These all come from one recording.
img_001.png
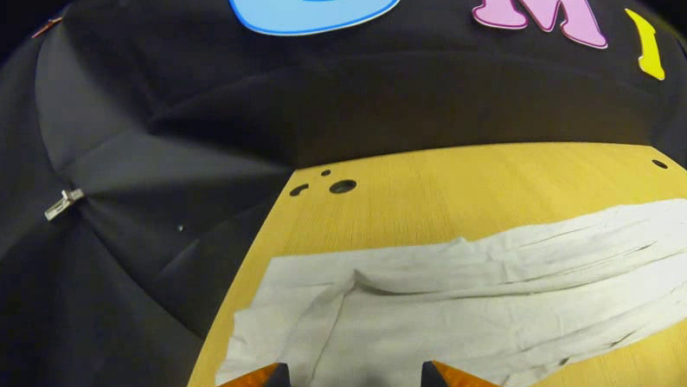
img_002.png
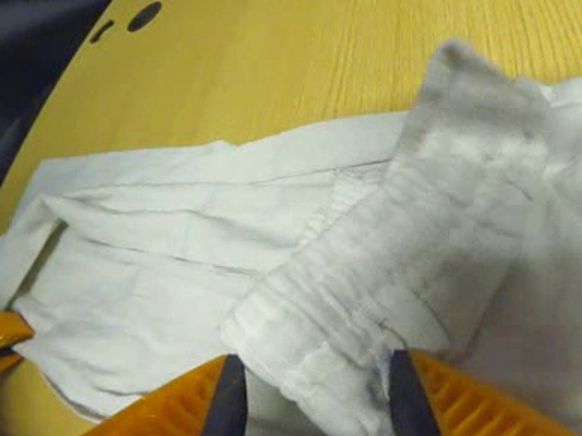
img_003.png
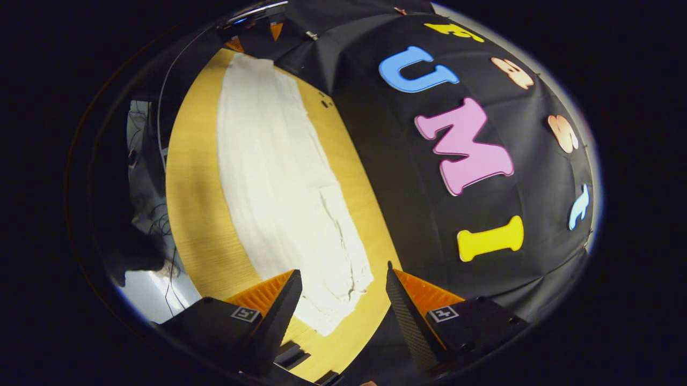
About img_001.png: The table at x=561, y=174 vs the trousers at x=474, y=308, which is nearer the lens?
The trousers.
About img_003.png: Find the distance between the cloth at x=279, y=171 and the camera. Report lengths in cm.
Around 34.0 cm.
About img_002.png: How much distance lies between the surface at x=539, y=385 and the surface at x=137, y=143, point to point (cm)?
Around 31.5 cm.
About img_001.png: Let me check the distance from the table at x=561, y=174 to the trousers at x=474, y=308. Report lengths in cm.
Around 41.9 cm.
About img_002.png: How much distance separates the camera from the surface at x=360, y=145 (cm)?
Around 22.8 cm.
